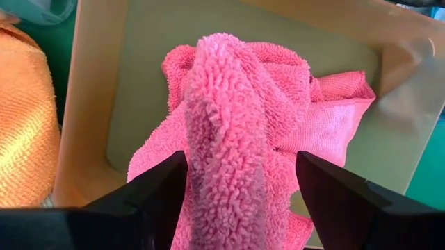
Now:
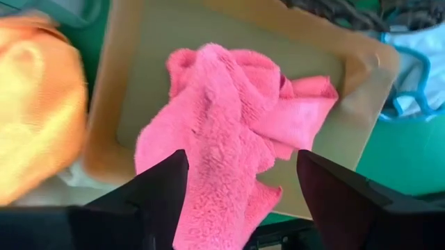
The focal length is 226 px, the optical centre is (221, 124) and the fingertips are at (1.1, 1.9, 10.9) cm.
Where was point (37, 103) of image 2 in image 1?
out of view
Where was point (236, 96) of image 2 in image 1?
[257, 104]
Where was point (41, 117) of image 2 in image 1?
out of view
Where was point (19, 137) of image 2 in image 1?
out of view
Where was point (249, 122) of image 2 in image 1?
[277, 139]
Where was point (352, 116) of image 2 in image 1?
[396, 120]
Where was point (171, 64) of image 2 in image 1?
[167, 66]
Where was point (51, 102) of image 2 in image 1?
[7, 123]
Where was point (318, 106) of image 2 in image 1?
[354, 110]
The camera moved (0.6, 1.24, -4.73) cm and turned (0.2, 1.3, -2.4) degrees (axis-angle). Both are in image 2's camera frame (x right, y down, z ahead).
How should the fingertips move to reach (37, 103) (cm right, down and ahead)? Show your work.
Same point in image 1: out of view, so can't triangulate
Estimated depth ≈ 16.3 cm
Right of the camera ≈ -13.5 cm
Down from the camera ≈ -1.5 cm
Offset = (right, down, depth) − fingertips = (-13.5, -1.5, 16.3) − (1.1, 1.9, 10.9) = (-14.6, -3.4, 5.4) cm
Between the fingers? no
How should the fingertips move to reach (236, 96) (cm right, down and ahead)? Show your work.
Same point in image 1: (257, 104)
Lens distortion: small
Without the rotation = (257, 104) rotated by (-0.2, -1.3, 2.4) degrees = (253, 106)
Shift in x = 253 − 236 = 17 px
Pixels from centre = 253 − 221 = 32 px
Depth = (focal length × move right − pixels from centre × move ahead) / shift = (226 × 0.6 − 32 × (-4.73)) / 17 = (135.6 − (-151.36)) / 17 = 286.96 / 17 = 16.9 cm
Right of the camera = (x − centre x) × depth / focal length = (236 − 221) × 16.9 / 226 = 1.1 cm
Down from the camera = (y − centre y) × depth / focal length = (96 − 124) × 16.9 / 226 = -2.1 cm
Offset = (right, down, depth) − fingertips = (1.1, -2.1, 16.9) − (1.1, 1.9, 10.9) = (0.0, -4.0, 6.0) cm
Between the fingers? no
